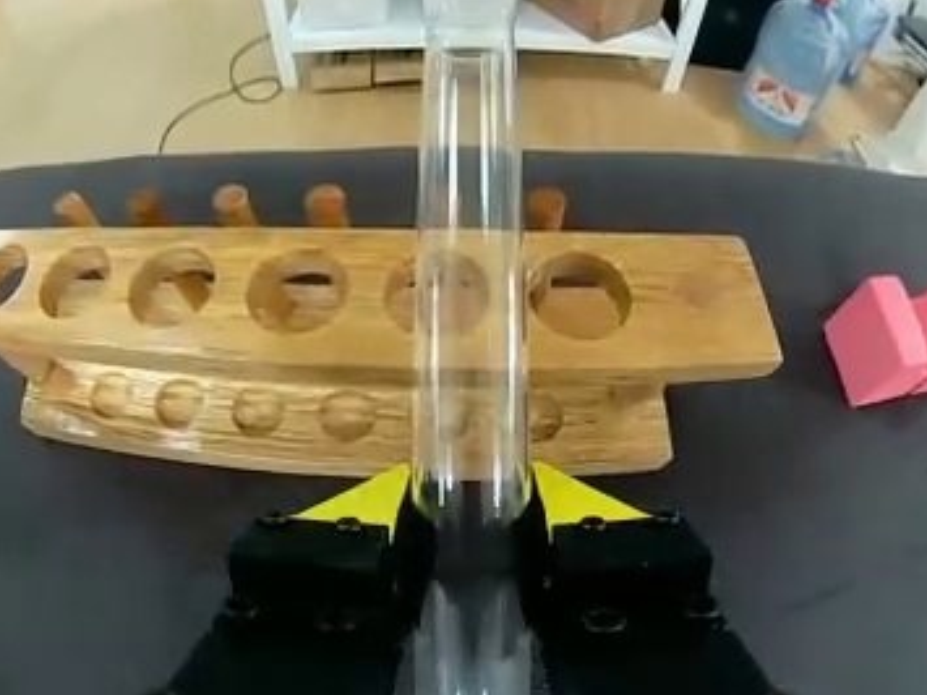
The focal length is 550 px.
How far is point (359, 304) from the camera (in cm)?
11.0
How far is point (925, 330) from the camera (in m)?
0.192
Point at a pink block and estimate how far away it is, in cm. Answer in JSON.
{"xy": [873, 338], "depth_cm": 18.0}
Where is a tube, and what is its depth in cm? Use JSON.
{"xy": [473, 654], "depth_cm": 7.9}
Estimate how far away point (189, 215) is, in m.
0.223
